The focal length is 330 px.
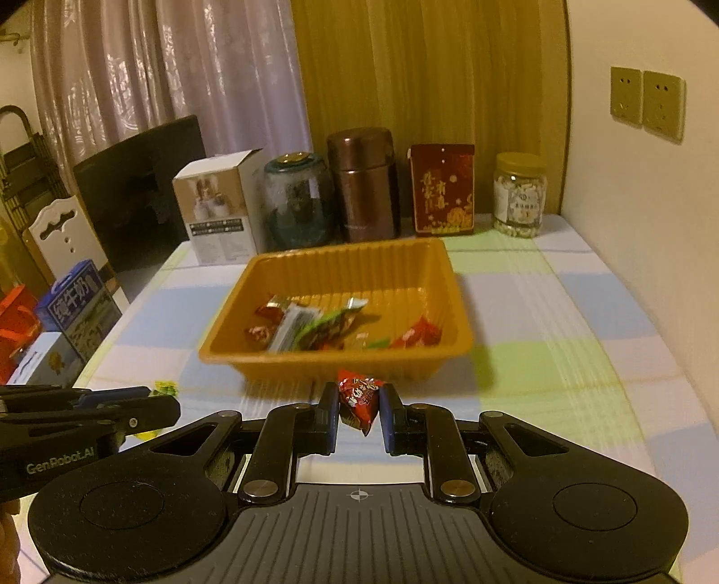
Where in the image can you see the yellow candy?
(165, 387)

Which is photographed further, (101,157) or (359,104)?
(101,157)

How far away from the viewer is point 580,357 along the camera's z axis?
0.327 metres

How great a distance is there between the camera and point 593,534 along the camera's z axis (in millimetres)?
38

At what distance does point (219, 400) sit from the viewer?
348mm

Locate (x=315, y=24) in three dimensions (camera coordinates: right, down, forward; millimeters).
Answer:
(-75, -489, 417)

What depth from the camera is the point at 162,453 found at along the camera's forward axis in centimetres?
6.2

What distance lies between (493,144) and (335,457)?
579mm

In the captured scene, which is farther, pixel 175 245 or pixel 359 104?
pixel 175 245

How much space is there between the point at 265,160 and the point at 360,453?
0.529 meters

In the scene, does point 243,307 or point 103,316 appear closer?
point 243,307

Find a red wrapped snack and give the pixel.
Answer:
[357,396]

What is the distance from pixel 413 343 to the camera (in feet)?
1.140

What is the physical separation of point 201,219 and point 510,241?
1.776 ft

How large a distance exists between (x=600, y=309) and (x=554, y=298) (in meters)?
0.072

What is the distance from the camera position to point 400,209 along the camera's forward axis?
0.607 meters

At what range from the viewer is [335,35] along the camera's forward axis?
1.412 ft

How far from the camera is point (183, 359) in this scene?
0.404 meters

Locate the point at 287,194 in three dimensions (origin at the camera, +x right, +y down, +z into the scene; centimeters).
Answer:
(-11.6, -18.9, 51.4)

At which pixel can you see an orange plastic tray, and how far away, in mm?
[349,264], 457 mm
